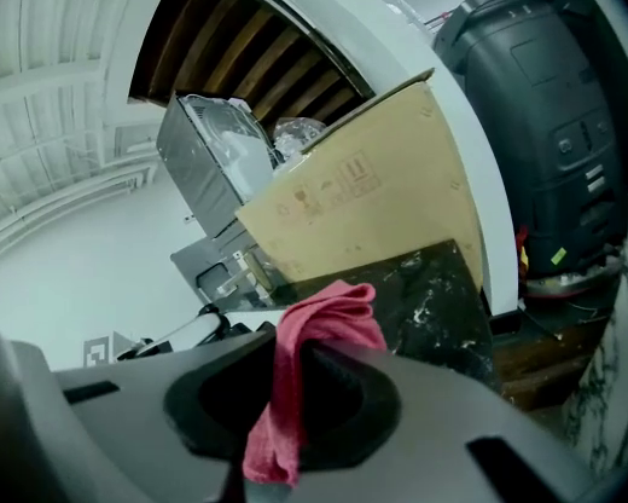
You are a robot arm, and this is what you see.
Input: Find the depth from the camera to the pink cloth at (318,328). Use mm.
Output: 106 mm
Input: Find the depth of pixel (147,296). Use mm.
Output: 1597 mm
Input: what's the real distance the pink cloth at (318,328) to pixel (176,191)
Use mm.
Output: 3028 mm
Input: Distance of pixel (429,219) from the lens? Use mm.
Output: 302 mm
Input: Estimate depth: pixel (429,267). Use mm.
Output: 277 mm
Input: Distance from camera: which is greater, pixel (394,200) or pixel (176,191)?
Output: pixel (176,191)
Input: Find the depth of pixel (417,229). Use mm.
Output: 320 mm
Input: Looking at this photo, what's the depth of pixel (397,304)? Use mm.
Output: 249 mm
